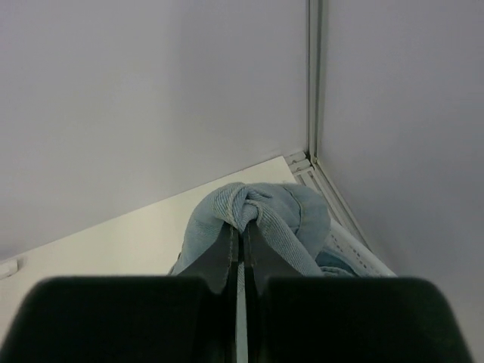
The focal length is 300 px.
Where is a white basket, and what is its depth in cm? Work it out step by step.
Location: (340, 238)
Edges: (350, 262), (364, 247)
Apparent size = sqrt((364 - 350)**2 + (262 - 247)**2) = 21 px
True size ~ 3.9 cm
Distance from the camera = focal length * true size / apparent size = 300 * 3.9 / 21 = 55.7 cm
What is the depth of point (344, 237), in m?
0.57
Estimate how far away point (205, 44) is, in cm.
51.8
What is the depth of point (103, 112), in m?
0.56
